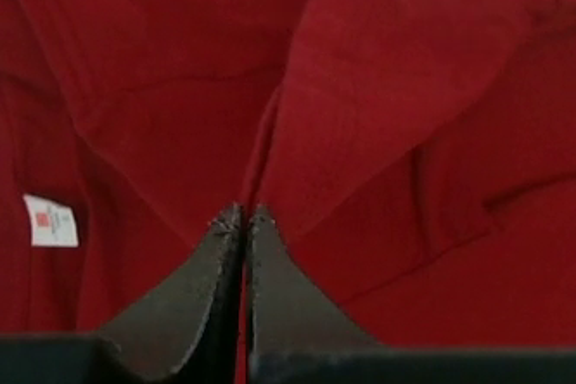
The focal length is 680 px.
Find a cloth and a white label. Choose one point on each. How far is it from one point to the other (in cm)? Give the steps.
Cloth: pixel (521, 123), depth ≈ 33.6 cm
White label: pixel (52, 222), depth ≈ 32.1 cm
Gap across the image ≈ 23.4 cm
Depth gap = 33.6 − 32.1 = 1.5 cm
Straight-line distance = √(gap across the image² + depth gap²) = √(23.4² + 1.5²) = 23.4 cm
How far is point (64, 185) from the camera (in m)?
0.321
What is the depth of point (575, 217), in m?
0.341
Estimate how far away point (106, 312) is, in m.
0.322
